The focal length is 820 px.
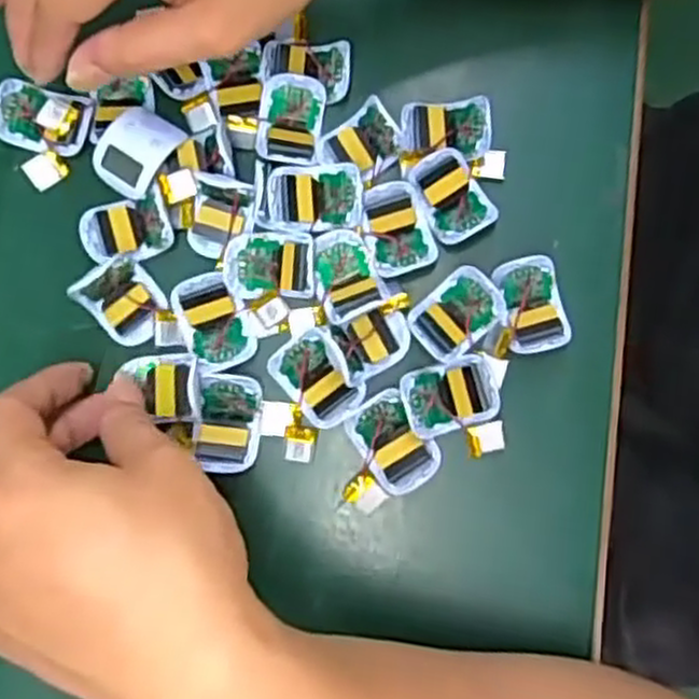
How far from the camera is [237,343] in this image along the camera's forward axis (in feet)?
1.246

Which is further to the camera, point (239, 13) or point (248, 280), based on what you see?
point (248, 280)

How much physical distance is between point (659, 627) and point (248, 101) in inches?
15.27

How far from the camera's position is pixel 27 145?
0.389 meters

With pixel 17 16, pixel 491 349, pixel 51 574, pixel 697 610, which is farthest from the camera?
pixel 697 610

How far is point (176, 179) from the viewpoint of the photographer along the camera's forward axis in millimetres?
379

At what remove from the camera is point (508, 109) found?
0.388m

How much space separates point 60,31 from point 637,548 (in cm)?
42.1

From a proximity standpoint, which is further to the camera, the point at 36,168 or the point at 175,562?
the point at 36,168

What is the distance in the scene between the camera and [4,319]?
1.289ft

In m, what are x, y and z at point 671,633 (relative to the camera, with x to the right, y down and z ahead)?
(0.194, 0.166, 0.509)

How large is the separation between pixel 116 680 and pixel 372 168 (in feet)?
0.755

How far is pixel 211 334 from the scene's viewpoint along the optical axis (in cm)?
38.1

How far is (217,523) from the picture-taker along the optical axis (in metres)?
0.304

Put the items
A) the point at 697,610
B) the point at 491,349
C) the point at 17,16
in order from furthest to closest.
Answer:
1. the point at 697,610
2. the point at 491,349
3. the point at 17,16

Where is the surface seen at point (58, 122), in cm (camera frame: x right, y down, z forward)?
(-13.6, -10.8, 38.1)

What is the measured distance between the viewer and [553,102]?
0.387m

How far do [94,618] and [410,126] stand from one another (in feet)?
0.782

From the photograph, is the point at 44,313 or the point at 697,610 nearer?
the point at 44,313

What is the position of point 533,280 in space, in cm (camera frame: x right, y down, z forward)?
(8.5, -3.3, 36.9)

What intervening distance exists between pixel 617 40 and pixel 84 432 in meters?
0.309

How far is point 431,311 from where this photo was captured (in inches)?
15.03

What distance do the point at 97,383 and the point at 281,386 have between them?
0.273 ft
